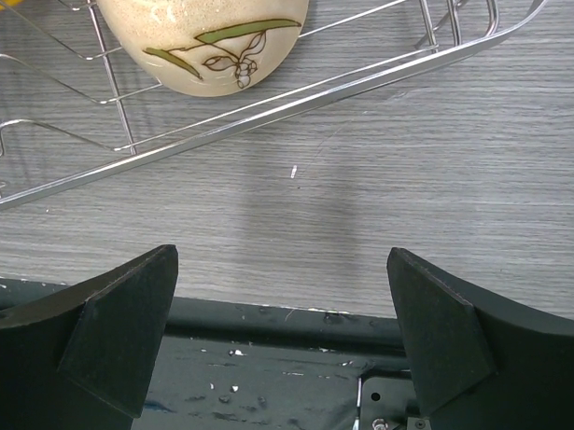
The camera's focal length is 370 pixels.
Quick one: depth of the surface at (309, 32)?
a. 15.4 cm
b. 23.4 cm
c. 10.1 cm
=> b.
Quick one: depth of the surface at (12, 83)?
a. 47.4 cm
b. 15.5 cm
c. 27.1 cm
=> c.
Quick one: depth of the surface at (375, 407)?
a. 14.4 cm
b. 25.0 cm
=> b.
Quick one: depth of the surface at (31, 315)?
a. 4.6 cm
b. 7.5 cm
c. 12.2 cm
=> b.
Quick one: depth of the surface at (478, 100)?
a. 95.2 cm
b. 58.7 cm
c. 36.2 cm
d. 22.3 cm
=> d.
